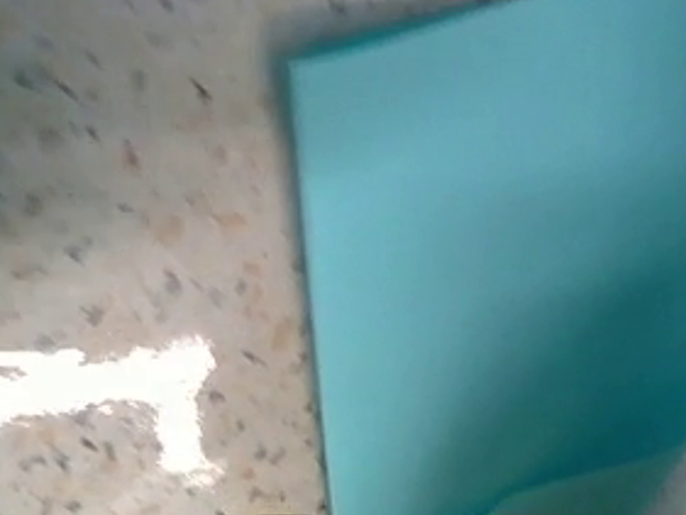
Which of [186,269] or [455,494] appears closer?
[186,269]

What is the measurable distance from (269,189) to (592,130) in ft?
0.210

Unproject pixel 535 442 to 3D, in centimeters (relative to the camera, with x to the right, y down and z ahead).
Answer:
(3.8, 3.6, 18.7)

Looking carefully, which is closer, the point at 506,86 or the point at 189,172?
the point at 189,172

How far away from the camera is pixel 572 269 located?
17.5cm

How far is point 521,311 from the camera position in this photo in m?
0.172

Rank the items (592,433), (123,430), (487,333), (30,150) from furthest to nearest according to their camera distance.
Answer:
(592,433)
(487,333)
(123,430)
(30,150)

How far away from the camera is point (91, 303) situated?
0.125 metres

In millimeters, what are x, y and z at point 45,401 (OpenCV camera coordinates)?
(-39, 19, 127)

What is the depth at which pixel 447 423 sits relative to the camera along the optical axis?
0.171 meters

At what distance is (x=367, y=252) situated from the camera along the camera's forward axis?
0.484ft

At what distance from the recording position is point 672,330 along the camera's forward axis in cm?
20.0

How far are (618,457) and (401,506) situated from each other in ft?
0.194

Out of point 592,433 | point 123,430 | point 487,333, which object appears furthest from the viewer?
point 592,433

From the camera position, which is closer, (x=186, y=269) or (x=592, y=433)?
(x=186, y=269)

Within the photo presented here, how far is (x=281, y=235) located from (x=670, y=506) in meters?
0.138

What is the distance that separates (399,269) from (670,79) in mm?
65

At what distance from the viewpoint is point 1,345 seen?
0.396 ft

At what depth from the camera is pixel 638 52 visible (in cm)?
16.5

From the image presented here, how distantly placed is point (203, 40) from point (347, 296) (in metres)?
0.047

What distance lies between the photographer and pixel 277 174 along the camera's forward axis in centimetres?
13.4

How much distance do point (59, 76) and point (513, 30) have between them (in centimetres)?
7.2

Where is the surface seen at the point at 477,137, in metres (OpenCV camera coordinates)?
(0.022, -0.019, 0.152)
